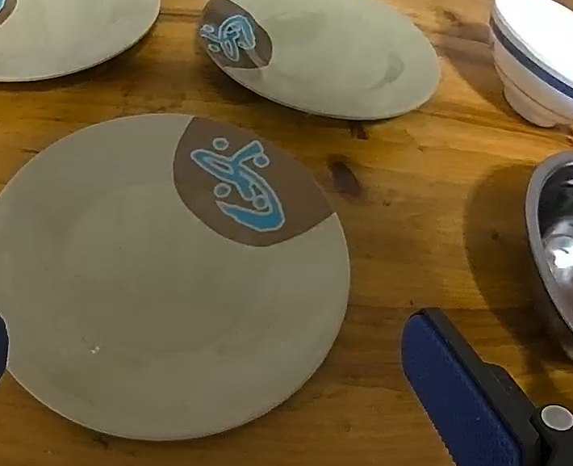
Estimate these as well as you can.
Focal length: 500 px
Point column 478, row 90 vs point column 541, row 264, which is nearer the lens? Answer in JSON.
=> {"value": "point column 541, row 264"}
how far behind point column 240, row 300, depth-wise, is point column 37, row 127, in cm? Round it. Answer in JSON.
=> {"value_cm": 3}
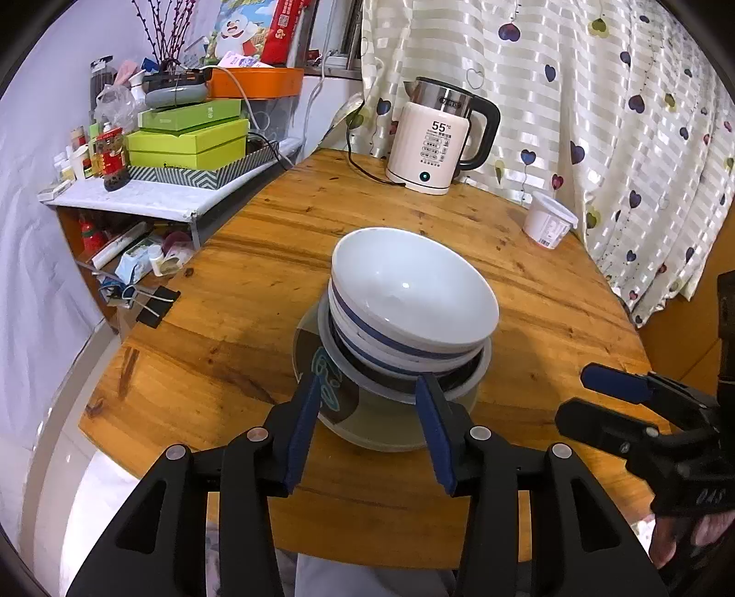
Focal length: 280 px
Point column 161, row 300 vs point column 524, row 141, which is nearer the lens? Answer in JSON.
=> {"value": "point column 161, row 300"}
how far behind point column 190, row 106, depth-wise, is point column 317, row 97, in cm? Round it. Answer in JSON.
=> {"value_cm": 28}
